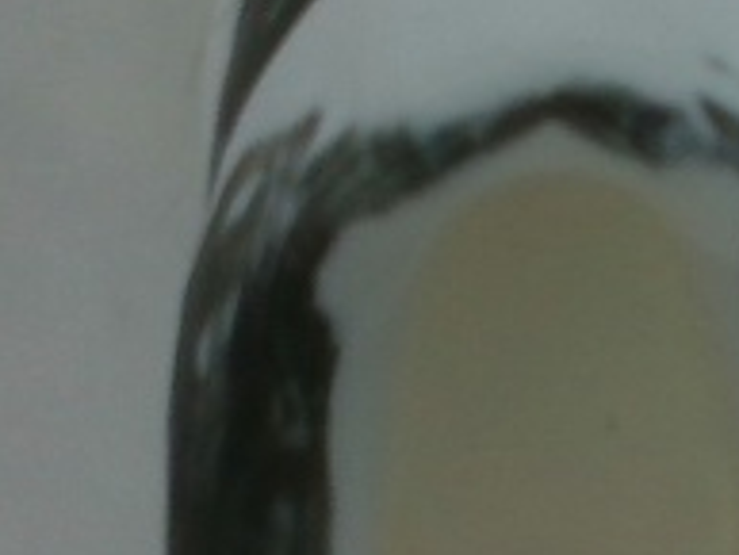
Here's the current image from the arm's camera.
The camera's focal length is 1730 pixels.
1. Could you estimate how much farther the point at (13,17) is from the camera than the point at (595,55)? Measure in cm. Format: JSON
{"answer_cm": 4.9}
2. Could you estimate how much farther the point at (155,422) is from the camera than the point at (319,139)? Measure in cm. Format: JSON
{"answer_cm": 5.7}
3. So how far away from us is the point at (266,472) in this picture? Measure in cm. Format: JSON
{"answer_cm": 9.6}
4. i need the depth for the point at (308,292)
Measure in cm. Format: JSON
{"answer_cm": 9.5}
